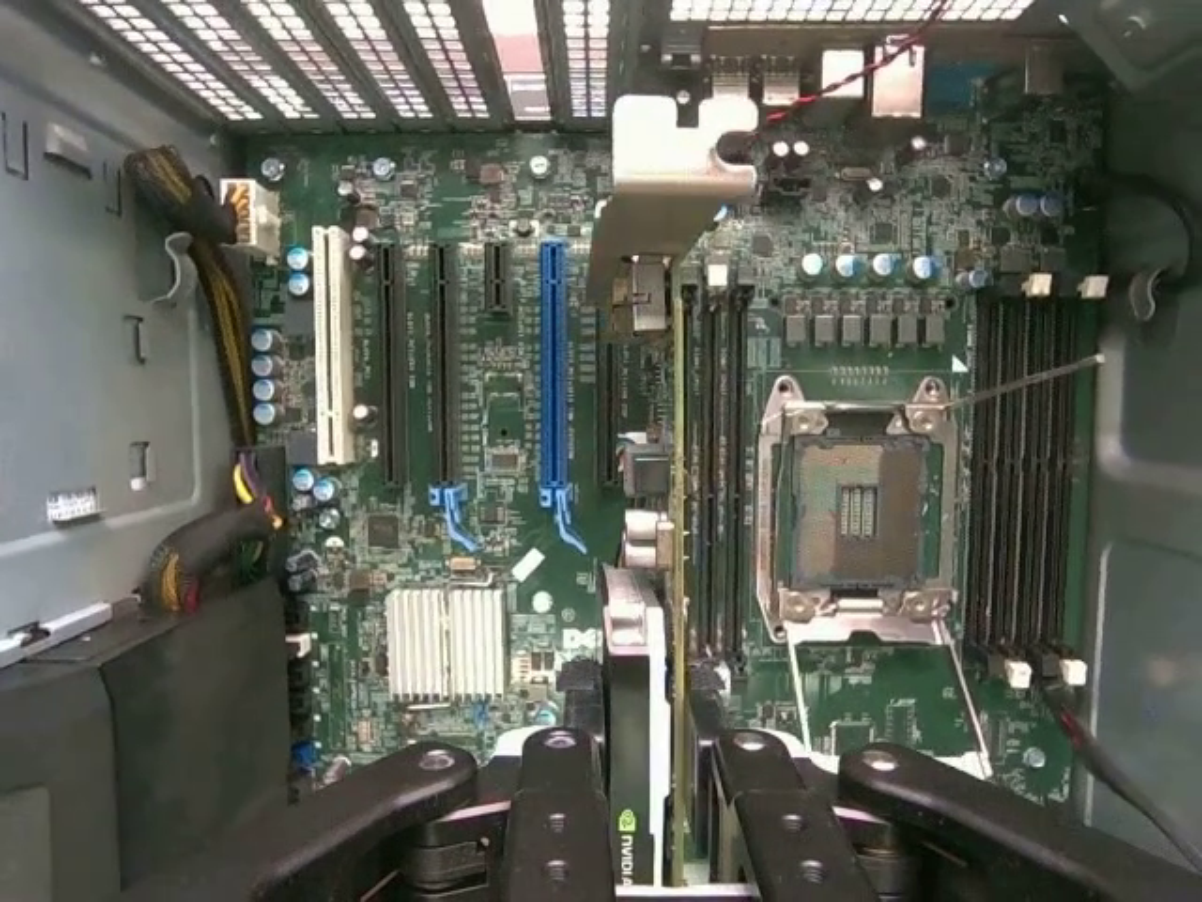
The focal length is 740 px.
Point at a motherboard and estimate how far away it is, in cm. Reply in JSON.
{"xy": [470, 431], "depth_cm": 28.2}
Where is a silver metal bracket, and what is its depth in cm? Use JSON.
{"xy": [177, 243], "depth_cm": 23.3}
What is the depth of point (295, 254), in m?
0.272
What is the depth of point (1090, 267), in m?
0.277
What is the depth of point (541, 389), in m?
0.273
